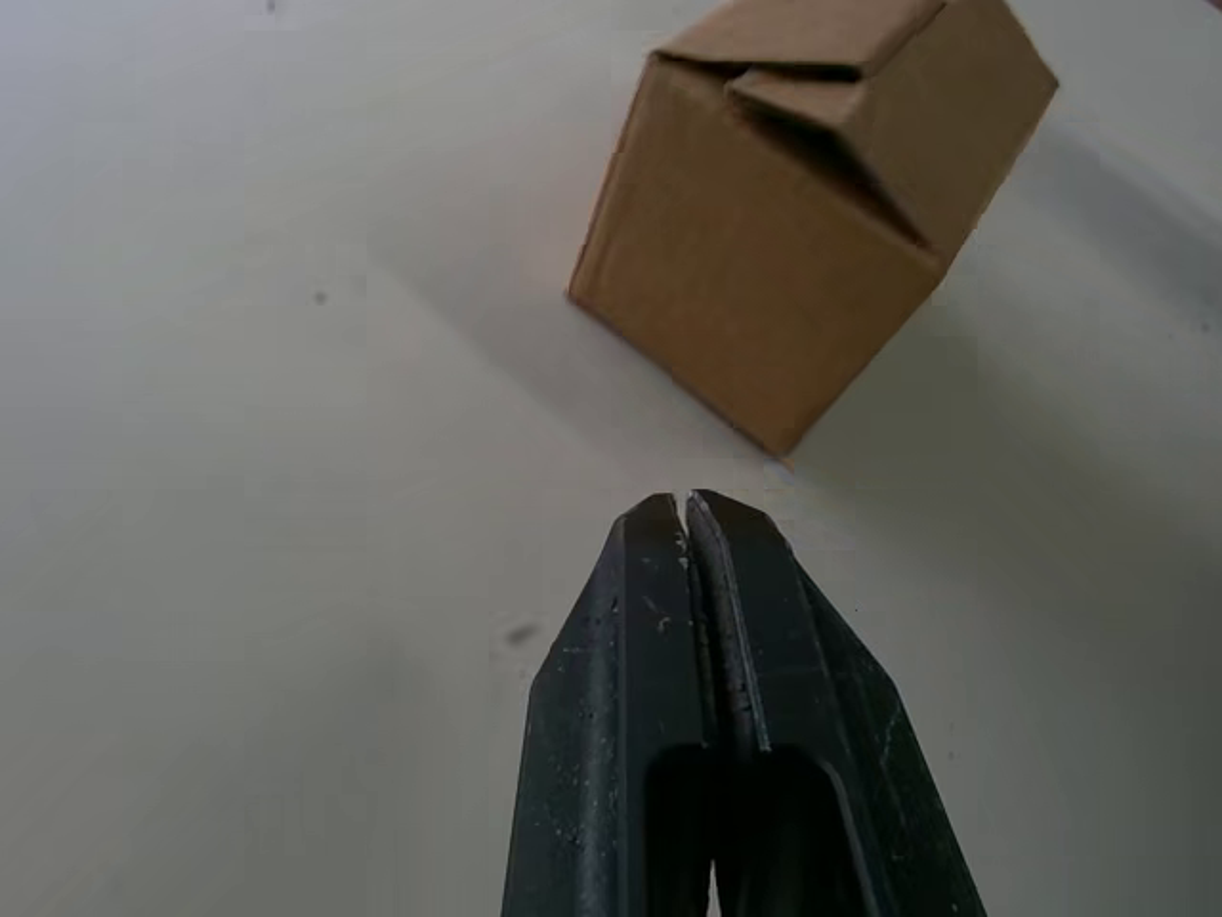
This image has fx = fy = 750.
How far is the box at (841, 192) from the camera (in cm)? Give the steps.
True size ≈ 6.8 cm
Opposite edges: (657, 50), (944, 272)
Apparent size = sqrt((944 - 657)^2 + (272 - 50)^2) = 363 px
Depth = focal length * true size / apparent size = 750 * 6.8 / 363 = 14.0 cm
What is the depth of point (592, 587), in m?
0.08
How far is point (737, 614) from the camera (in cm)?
6.6
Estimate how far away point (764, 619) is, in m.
0.07
